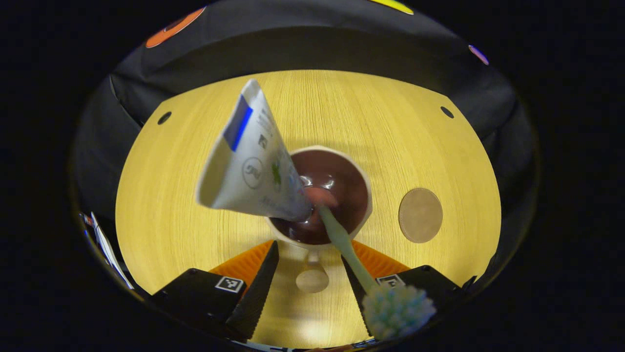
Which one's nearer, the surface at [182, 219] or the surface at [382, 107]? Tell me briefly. The surface at [182, 219].
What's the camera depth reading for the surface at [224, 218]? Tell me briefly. The surface at [224, 218] sits about 180 millimetres away.
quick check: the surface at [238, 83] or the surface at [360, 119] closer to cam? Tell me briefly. The surface at [360, 119] sits closer.
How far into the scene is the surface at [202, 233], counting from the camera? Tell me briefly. Approximately 170 millimetres.
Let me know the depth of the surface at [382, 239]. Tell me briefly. The depth is 172 millimetres.
